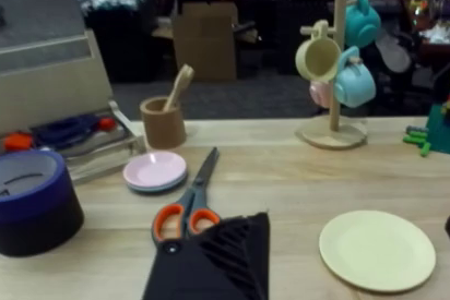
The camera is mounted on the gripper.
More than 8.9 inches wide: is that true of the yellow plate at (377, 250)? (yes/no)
No.
